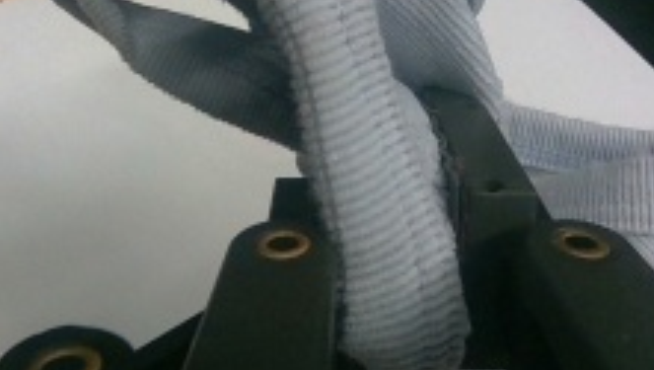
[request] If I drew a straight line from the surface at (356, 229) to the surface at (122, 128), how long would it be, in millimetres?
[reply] Approximately 248 mm.
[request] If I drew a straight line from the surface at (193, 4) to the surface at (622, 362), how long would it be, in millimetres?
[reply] Approximately 347 mm.
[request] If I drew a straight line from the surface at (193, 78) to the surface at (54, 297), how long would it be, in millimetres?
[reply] Approximately 180 mm.
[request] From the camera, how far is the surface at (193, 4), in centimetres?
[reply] The depth is 36.6 cm.
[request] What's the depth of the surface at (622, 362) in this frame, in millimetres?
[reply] 58 mm, roughly.
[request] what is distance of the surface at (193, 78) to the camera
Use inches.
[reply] The camera is 4.3 in from the surface at (193, 78).
